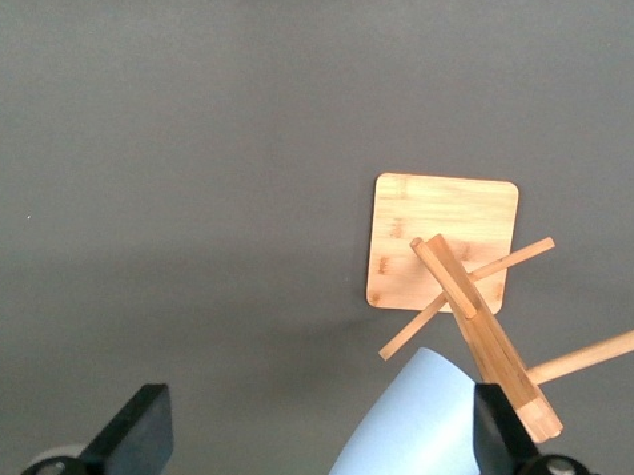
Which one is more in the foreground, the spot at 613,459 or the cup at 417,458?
the cup at 417,458
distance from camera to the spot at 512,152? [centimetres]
55.9 centimetres
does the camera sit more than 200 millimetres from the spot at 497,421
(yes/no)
no
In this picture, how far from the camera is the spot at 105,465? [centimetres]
11.9 centimetres
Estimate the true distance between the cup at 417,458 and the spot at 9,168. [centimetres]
54.9 centimetres
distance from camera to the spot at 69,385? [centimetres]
67.1 centimetres
